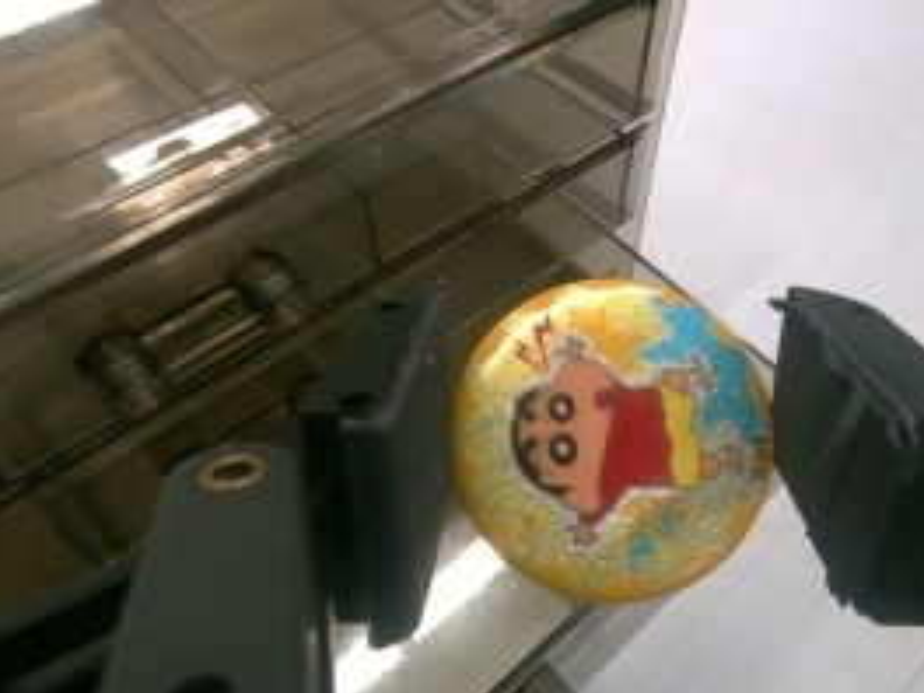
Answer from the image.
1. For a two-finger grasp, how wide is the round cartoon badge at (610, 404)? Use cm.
4.4 centimeters
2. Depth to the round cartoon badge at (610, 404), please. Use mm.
103 millimeters, roughly.
